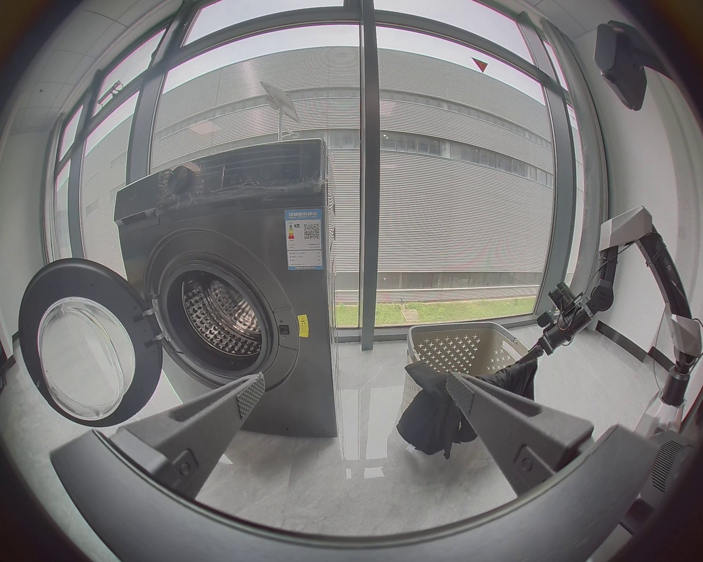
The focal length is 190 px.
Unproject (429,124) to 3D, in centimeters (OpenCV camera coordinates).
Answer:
(39.0, -77.8, 73.4)

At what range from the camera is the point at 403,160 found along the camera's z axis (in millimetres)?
824

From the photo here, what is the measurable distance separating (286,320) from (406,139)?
37.32 inches

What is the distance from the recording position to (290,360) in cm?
42.1

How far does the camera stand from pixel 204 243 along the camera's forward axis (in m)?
0.33

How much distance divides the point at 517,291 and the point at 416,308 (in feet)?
2.78

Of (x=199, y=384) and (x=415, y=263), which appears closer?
(x=199, y=384)

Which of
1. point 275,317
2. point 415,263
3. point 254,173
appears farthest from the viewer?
point 415,263

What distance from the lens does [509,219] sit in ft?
3.10

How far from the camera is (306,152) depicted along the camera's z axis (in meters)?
0.28

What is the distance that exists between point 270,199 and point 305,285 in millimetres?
172

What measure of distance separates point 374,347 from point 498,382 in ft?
2.43

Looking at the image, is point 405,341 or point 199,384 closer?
point 199,384

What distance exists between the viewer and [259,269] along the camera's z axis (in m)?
0.35

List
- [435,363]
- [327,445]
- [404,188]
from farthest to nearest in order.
1. [404,188]
2. [435,363]
3. [327,445]

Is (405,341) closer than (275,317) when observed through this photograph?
No

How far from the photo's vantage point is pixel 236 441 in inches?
19.12

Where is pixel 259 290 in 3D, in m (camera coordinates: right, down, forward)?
(-0.190, 0.020, 0.371)

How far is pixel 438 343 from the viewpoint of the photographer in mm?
639

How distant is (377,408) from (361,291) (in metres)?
0.54

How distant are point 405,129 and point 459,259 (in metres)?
0.77

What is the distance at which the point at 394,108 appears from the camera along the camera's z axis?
0.70 m

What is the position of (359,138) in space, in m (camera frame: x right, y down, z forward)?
(0.043, -0.709, 0.802)
